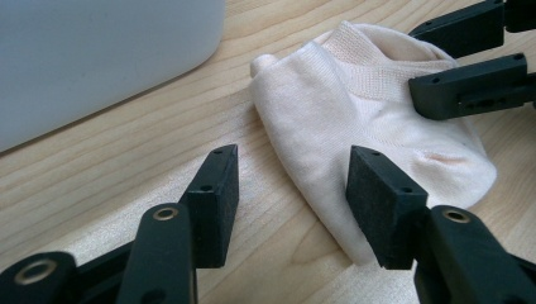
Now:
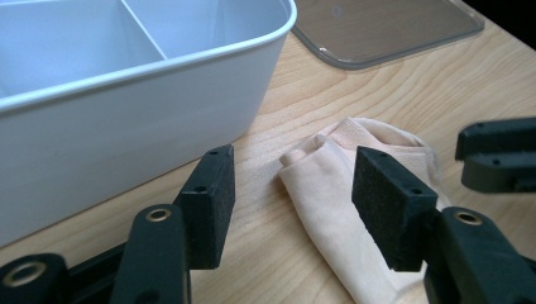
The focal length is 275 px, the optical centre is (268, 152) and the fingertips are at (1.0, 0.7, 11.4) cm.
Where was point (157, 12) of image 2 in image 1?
out of view
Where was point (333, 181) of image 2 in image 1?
[316, 96]
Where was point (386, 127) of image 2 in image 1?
[394, 35]
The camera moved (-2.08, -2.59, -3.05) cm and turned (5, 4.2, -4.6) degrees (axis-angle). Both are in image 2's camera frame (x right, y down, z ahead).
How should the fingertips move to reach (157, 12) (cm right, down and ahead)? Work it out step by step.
Match in image 1: out of view, so can't triangulate
Estimated depth ~ 14.9 cm
Right of the camera = (x - centre x) * depth / focal length = (157 - 268) * 14.9 / 275 = -6.0 cm
Down from the camera = (y - centre y) * depth / focal length = (12 - 152) * 14.9 / 275 = -7.6 cm
From the fingertips = (right, down, depth) - fingertips = (-6.0, -7.6, 14.9) - (1.0, 0.7, 11.4) = (-7.0, -8.3, 3.5) cm
Between the fingers? no
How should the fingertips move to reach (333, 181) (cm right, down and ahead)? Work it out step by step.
Match in image 1: (316, 96)
Lens distortion: small
Corrected for the turn = (316, 96) rotated by (-5, -4.2, 4.6) degrees = (298, 124)
Disparity in y = 124 - 181 = -57 px
Pixels from centre = 124 - 152 = -28 px
Depth = (focal length * move down - pixels from centre * move ahead) / disparity = (275 * (-2.59) - (-28) * (-3.05)) / (-57) = (-712.25 - 85.4) / (-57) = -797.65 / (-57) = 14.0 cm
Right of the camera = (x - centre x) * depth / focal length = (333 - 268) * 14.0 / 275 = 3.3 cm
Down from the camera = (y - centre y) * depth / focal length = (181 - 152) * 14.0 / 275 = 1.5 cm
From the fingertips = (right, down, depth) - fingertips = (3.3, 1.5, 14.0) - (1.0, 0.7, 11.4) = (2.3, 0.8, 2.6) cm
Between the fingers? no
